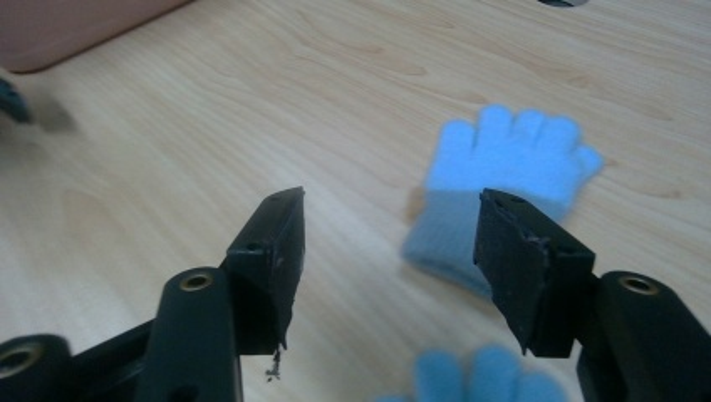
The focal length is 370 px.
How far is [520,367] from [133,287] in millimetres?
180

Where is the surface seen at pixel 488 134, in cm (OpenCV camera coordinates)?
(7.9, -4.0, 21.4)

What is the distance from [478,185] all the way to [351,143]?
80 mm

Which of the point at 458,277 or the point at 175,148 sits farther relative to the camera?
the point at 175,148

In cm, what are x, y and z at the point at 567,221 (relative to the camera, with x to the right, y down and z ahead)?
(11.0, 1.0, 18.7)

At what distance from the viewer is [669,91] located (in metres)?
0.238

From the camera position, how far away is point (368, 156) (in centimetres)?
21.8

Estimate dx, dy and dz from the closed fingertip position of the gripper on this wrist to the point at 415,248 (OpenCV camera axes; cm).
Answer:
(1.9, 1.3, 5.5)

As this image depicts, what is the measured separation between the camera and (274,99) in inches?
9.91

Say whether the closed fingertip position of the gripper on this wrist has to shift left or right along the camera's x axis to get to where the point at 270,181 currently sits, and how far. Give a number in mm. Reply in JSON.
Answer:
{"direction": "left", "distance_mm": 57}

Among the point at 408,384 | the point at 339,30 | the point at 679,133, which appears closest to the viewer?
the point at 408,384

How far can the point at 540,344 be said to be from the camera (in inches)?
2.81

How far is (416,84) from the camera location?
0.253 metres

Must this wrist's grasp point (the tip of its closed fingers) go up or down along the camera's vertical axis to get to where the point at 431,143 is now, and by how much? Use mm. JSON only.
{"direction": "up", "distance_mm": 44}

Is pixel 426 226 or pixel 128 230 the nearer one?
pixel 426 226

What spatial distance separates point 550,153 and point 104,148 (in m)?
0.271

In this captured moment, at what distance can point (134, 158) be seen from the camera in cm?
22.7

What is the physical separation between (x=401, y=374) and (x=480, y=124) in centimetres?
14.9

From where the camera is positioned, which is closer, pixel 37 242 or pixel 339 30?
pixel 37 242

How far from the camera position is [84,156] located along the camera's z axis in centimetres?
22.9

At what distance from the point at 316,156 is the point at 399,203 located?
0.196 ft

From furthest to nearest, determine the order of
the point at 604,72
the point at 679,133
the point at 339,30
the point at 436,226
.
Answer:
1. the point at 339,30
2. the point at 604,72
3. the point at 679,133
4. the point at 436,226

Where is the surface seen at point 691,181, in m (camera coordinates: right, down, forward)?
(0.184, -0.011, 0.197)

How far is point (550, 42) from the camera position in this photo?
27.4cm

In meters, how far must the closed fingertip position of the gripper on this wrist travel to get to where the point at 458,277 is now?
0.066

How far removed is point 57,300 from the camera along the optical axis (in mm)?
176

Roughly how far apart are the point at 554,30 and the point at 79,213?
1.151 ft
